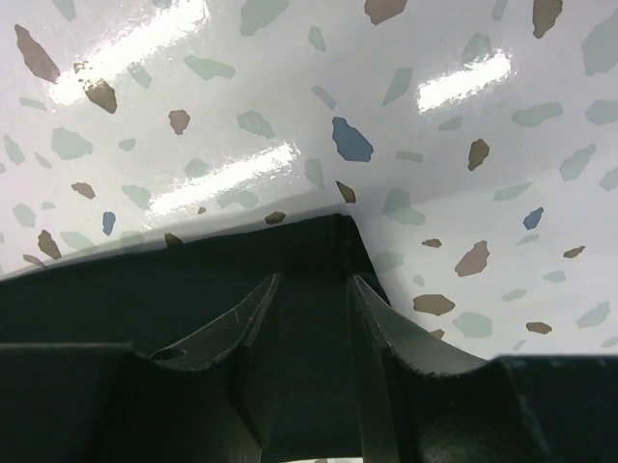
The distance between the lens and the surface at (170, 65) is 140 mm.
The z-distance from the camera to the surface at (376, 118) is 143 mm.
The distance from the camera to the surface at (143, 195) comes out to 178 mm.
The surface at (414, 107) has a depth from the camera of 139 mm.
